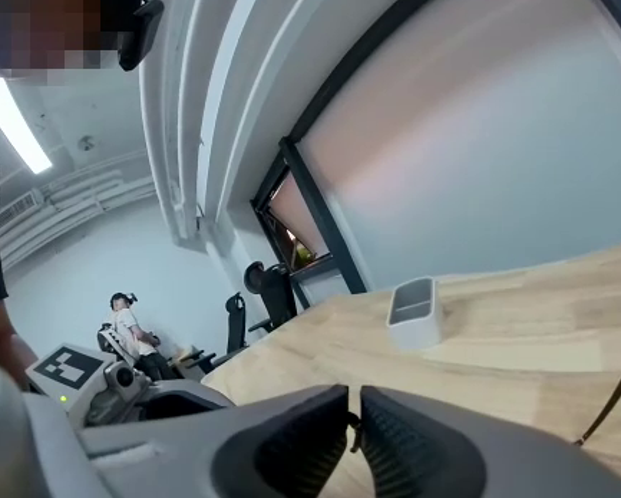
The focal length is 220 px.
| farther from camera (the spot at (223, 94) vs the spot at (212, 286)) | The spot at (212, 286). |
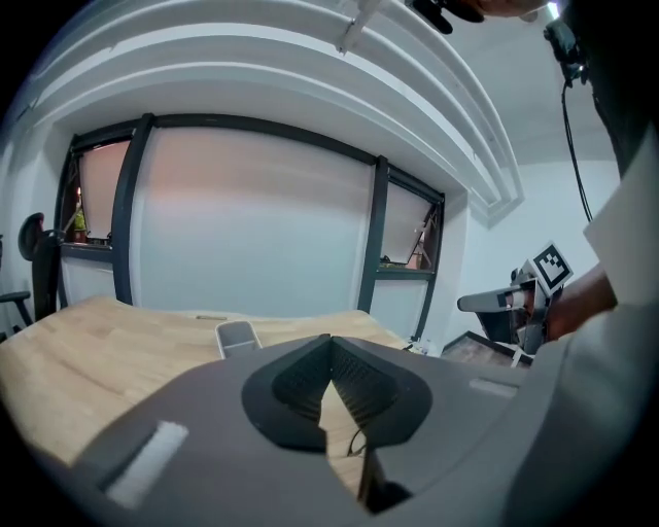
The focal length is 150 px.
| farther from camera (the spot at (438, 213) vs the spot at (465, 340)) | The spot at (465, 340). |
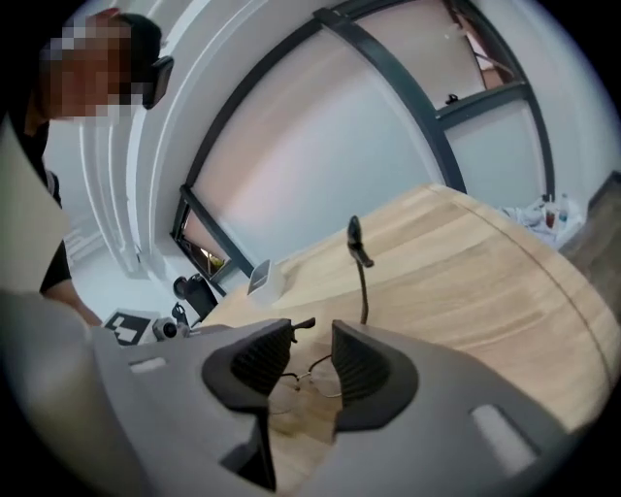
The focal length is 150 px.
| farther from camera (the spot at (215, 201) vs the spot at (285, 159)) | The spot at (215, 201). |
